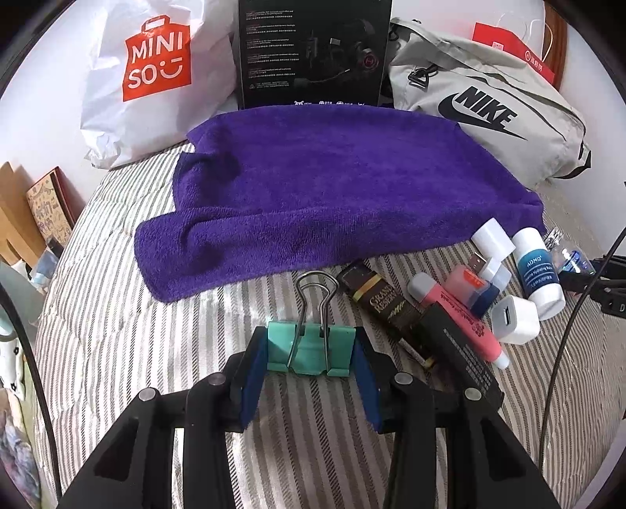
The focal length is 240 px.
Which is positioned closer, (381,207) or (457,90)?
(381,207)

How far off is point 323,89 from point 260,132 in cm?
13.8

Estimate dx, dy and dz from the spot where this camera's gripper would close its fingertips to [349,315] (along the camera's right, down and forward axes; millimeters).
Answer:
(23, -10, 5)

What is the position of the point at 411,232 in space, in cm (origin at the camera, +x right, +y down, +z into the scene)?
(6.6, -2.6, 14.4)

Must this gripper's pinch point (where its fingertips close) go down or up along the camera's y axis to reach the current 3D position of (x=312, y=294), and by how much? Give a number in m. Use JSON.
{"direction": "up", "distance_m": 0.021}

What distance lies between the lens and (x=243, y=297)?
14.1 centimetres

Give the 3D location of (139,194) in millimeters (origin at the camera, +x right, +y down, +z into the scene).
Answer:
(-185, -84, 204)

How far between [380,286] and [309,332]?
5.3 centimetres

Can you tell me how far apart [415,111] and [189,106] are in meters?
0.33

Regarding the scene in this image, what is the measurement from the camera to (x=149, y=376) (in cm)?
10.8

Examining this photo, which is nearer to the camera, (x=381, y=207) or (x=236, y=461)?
(x=236, y=461)

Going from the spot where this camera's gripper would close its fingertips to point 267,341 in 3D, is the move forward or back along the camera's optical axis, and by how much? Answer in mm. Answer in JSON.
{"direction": "back", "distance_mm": 23}

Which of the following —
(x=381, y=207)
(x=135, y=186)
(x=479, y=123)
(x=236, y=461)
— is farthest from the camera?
(x=479, y=123)

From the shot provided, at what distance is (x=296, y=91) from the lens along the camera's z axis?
0.28 m

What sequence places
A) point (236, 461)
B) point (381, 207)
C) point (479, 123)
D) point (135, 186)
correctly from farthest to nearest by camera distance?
point (479, 123) → point (135, 186) → point (381, 207) → point (236, 461)

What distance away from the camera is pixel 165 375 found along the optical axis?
11.0 cm

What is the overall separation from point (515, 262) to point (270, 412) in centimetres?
23.2

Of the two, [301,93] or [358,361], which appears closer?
[358,361]

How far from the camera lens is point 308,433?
3.87 inches

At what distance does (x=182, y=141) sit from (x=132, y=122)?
0.09 meters

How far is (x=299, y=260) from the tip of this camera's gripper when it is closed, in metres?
0.04

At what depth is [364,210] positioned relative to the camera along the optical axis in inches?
5.14

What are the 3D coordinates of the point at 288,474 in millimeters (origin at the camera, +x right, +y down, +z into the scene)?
(-10, 98, 85)

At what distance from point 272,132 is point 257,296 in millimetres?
204

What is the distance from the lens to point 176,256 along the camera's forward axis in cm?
11.6

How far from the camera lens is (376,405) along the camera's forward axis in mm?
65

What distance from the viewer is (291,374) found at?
116 millimetres
